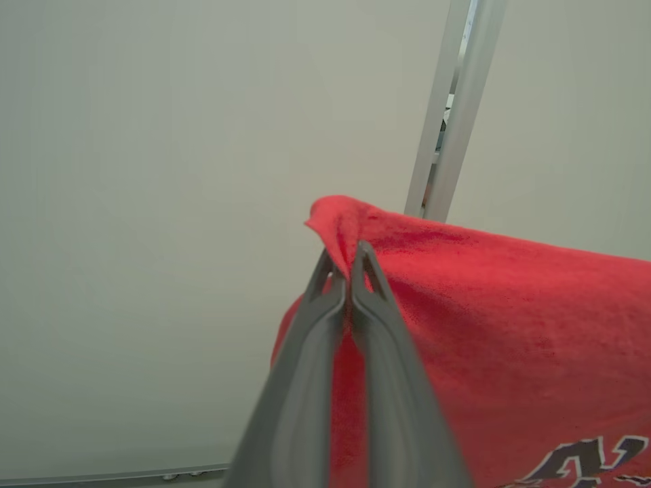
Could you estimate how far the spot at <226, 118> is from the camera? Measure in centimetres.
Somewhere near 43.5 centimetres.
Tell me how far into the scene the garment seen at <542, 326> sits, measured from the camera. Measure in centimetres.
Roughly 14.9 centimetres from the viewpoint.
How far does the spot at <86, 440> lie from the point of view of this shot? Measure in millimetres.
The depth is 608 millimetres.
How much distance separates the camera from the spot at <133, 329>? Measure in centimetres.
I'd say 53.5 centimetres.
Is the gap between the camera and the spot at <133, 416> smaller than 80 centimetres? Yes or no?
yes
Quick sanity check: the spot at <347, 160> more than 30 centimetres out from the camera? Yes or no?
yes
